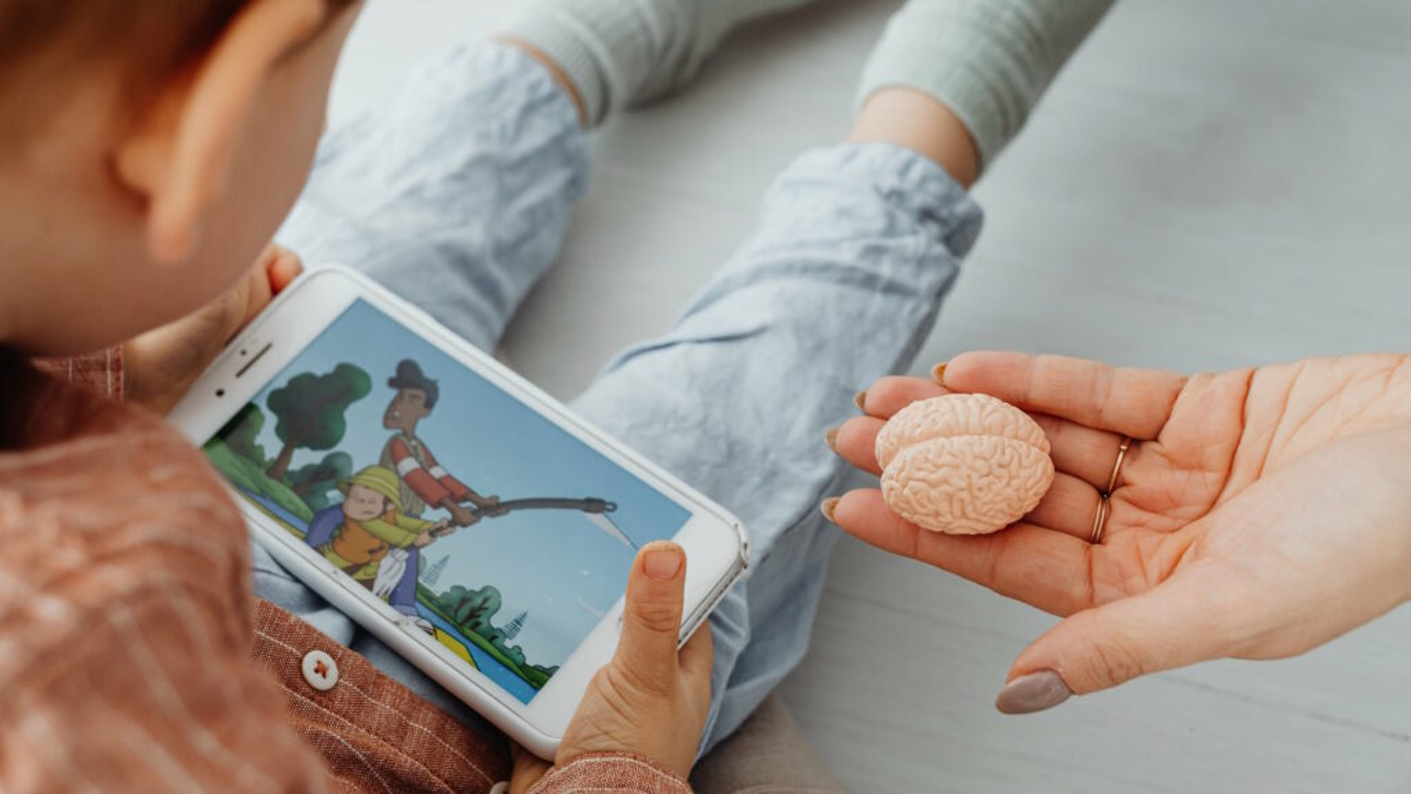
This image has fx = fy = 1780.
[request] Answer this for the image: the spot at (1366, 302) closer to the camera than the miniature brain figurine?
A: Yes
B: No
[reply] B: No
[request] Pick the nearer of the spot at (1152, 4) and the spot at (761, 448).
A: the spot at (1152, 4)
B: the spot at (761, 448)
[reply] B: the spot at (761, 448)
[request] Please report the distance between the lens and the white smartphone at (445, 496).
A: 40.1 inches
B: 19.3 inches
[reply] B: 19.3 inches
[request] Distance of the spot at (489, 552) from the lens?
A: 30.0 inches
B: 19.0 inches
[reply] B: 19.0 inches
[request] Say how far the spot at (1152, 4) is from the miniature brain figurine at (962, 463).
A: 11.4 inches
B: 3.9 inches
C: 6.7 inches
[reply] A: 11.4 inches
